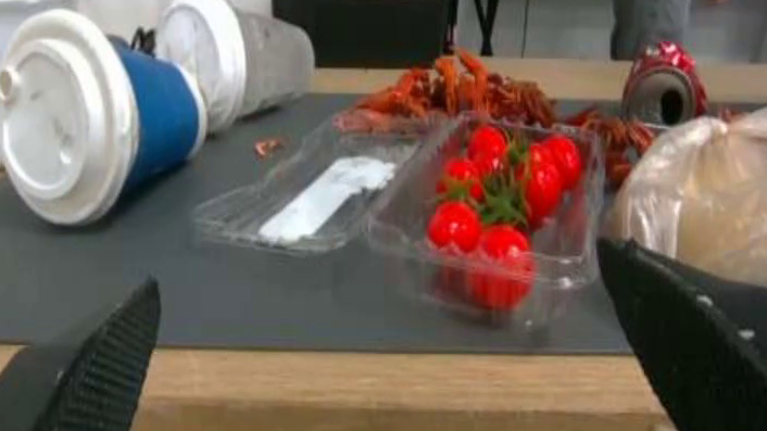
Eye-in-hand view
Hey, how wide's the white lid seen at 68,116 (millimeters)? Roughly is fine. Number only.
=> 80
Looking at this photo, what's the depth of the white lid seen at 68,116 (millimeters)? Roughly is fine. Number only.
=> 283
